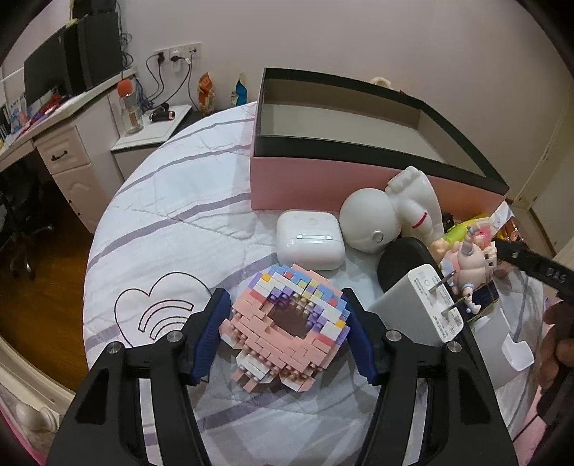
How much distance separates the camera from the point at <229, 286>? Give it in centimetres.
Approximately 12.2cm.

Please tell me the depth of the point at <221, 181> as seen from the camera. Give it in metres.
Approximately 0.175m.

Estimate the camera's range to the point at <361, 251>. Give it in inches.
Approximately 5.3in.

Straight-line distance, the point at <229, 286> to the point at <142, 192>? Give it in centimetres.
Approximately 11.9cm.

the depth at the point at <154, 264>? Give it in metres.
Approximately 0.124m.

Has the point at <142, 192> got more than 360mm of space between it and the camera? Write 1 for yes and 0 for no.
0

